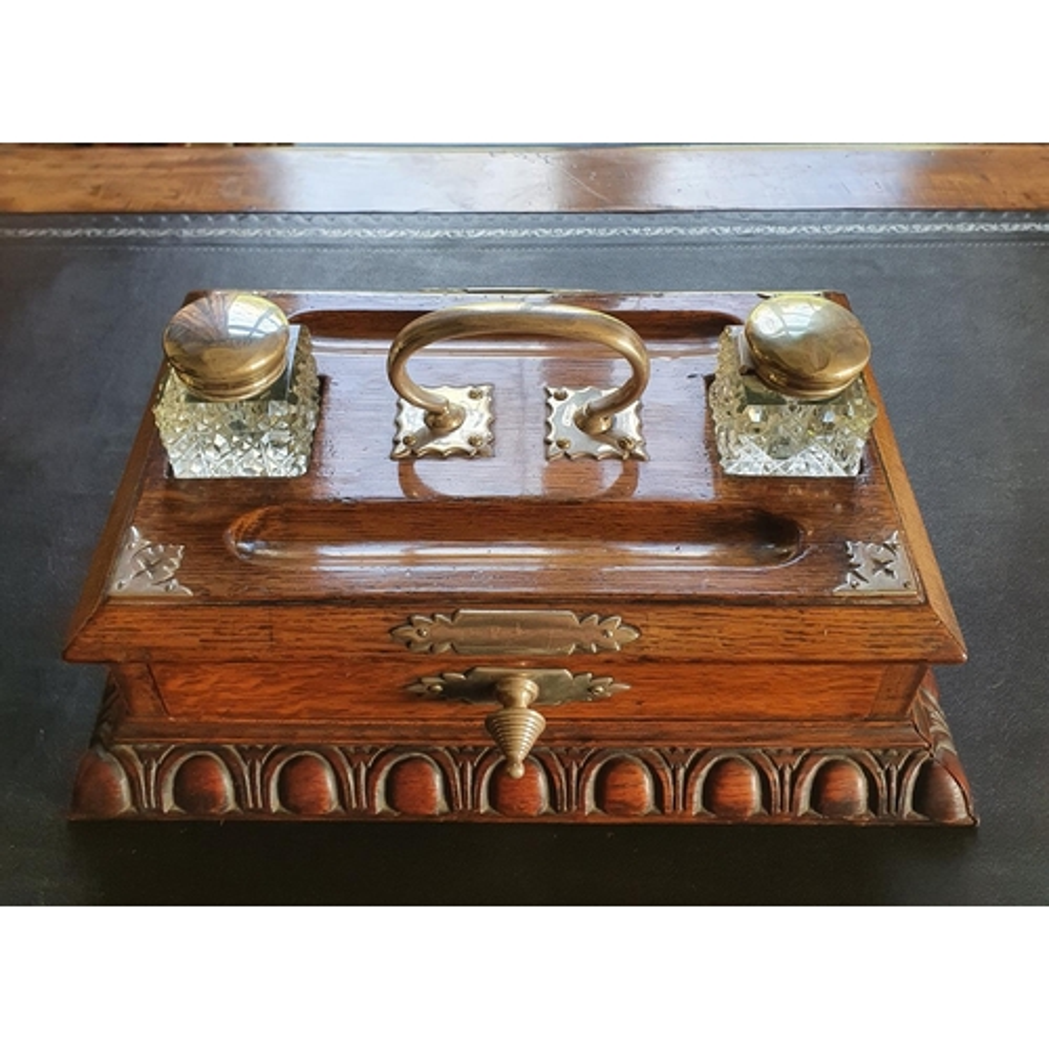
Q: For the hinged brass lid seen at (x=806, y=345), is its width over 10cm? Answer yes or no.
A: No.
Q: Compare the recessed pen rest seen at (x=512, y=538) with the drawer front and say which is bigger.
A: The bigger one is the drawer front.
Q: Looking at this photo, what's the depth of the hinged brass lid seen at (x=806, y=345)?
A: Somewhere near 63.6cm.
Q: Please estimate the real-world length of the carved gadroon base, taking its longest visible dimension.
A: around 33.0cm
Q: The wooden inkstand, length end to end?
A: Approximately 29.6cm.
